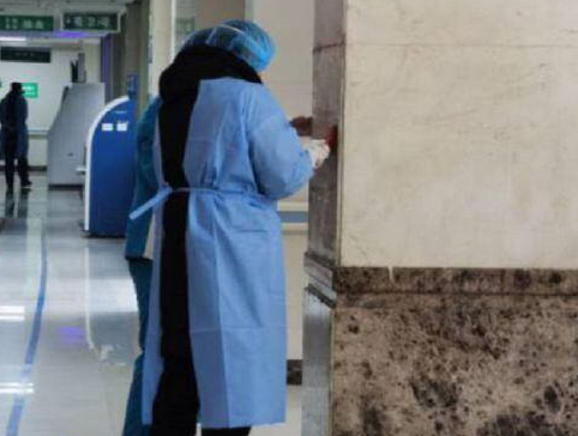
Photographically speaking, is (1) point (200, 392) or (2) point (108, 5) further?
(2) point (108, 5)

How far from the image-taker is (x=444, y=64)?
15.8 feet

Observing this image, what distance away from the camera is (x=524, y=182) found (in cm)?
488

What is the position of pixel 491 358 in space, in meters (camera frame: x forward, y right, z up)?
(4.87, 0.59, -0.41)

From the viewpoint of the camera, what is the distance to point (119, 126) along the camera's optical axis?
586 inches

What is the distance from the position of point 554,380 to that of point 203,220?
3.78 feet

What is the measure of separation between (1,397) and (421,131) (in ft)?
9.46

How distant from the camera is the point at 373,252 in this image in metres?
4.85

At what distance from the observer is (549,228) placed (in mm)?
4891

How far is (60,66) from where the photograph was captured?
3377cm

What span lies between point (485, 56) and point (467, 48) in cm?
6

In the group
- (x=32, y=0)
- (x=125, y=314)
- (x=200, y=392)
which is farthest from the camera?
(x=32, y=0)

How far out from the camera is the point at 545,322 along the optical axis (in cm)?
488

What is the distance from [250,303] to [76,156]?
18.6 m

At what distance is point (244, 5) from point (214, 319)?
4.95 meters

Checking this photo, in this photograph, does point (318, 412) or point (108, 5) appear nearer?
point (318, 412)

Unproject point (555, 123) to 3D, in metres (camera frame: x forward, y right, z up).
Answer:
(4.87, 0.77, 0.27)

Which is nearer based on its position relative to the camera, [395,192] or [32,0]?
[395,192]

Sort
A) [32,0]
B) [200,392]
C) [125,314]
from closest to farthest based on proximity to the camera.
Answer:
[200,392], [125,314], [32,0]

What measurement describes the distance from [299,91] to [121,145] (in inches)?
273

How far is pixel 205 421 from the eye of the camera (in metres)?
4.58

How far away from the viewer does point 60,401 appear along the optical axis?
6.97 meters

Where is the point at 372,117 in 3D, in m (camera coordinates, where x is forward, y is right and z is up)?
(4.80, 0.24, 0.29)
